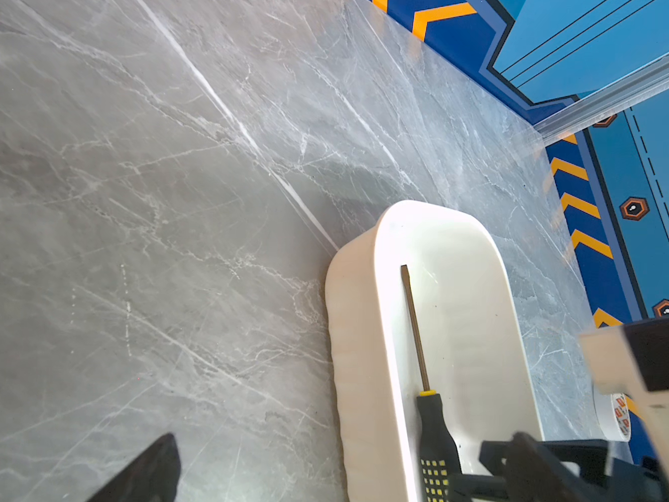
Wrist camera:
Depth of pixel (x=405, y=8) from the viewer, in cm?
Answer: 45.1 centimetres.
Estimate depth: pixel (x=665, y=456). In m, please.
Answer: 0.155 metres.
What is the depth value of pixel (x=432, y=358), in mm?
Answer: 294 millimetres.
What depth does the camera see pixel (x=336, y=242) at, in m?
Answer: 0.260 metres.
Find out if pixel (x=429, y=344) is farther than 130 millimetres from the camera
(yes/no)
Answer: Yes.
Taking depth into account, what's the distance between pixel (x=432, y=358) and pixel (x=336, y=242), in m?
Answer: 0.132 metres.
